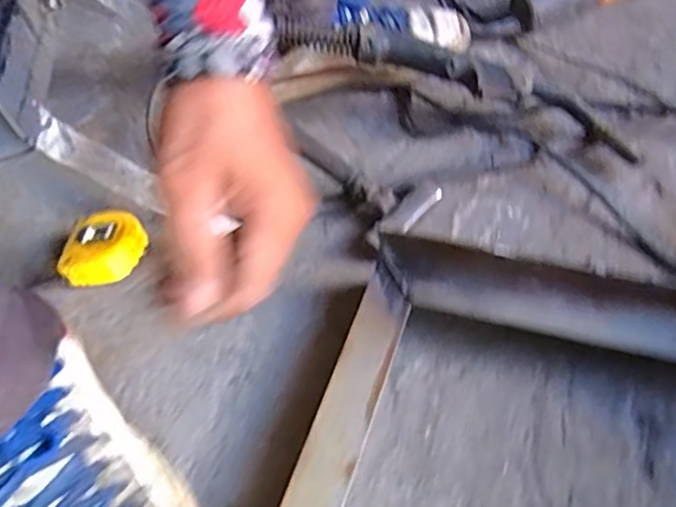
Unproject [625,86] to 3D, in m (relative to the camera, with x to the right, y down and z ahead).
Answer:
(0.307, -0.177, 0.586)

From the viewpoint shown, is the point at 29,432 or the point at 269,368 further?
the point at 269,368

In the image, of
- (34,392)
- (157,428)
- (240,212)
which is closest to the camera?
(240,212)

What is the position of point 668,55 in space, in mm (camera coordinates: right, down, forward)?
(383, -228, 625)

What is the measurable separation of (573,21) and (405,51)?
10.45 inches

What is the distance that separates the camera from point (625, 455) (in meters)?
0.40

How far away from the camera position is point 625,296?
396 millimetres

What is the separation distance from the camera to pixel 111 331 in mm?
541

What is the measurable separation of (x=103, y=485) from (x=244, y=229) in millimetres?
217

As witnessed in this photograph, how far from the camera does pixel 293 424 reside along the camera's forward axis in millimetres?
464

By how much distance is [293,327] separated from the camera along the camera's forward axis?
1.681 ft

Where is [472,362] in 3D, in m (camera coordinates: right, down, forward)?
(0.104, 0.082, 0.460)

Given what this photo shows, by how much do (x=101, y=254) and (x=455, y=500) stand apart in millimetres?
357

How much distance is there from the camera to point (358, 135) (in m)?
0.64

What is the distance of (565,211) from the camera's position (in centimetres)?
52.7

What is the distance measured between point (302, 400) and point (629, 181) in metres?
0.35

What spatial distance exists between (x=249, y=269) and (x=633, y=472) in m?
0.29

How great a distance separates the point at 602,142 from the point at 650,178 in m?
0.06

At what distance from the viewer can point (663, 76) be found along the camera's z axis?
1.981 feet

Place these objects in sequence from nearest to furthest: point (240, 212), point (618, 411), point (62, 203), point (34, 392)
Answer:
point (240, 212), point (34, 392), point (618, 411), point (62, 203)

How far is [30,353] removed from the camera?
14.81 inches

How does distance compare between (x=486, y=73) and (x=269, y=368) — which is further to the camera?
(x=486, y=73)

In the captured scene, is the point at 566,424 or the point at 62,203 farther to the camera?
the point at 62,203
